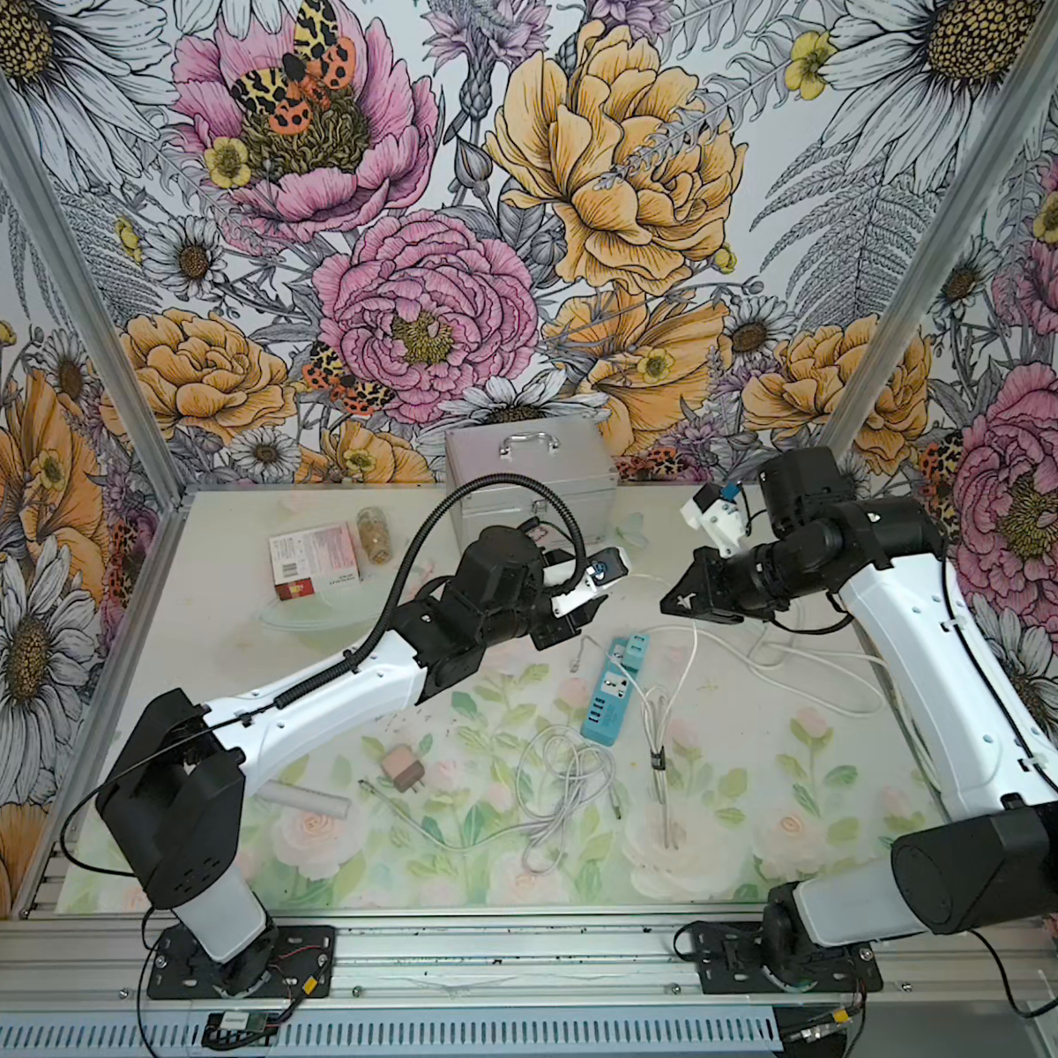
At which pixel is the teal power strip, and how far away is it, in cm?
(604, 723), 91.8 cm
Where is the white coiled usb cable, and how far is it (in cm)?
(556, 775), 89.4 cm
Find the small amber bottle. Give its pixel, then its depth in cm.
(376, 536), 113.4 cm
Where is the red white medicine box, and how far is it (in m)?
(299, 559), 1.081 m
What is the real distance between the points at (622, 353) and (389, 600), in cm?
66.4
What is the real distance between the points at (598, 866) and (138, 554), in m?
0.91
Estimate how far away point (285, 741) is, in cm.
48.4
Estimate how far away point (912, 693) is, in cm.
47.9
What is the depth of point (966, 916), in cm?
43.0
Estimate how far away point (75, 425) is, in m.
0.98
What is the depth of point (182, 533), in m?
1.19
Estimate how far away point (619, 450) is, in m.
1.23
